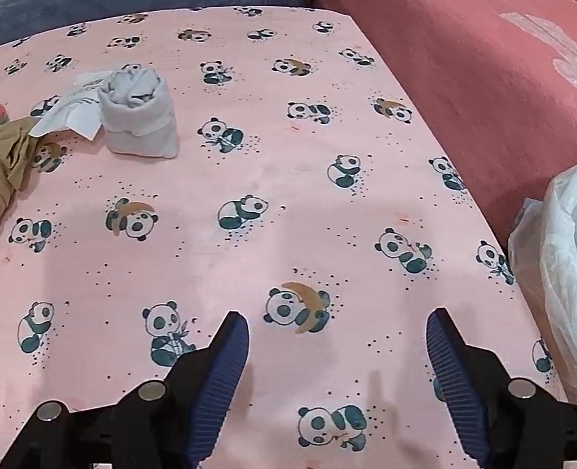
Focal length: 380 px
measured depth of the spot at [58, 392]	16.2 cm
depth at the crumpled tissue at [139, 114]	21.2 cm
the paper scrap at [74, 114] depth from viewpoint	22.6 cm
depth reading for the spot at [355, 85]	32.2 cm
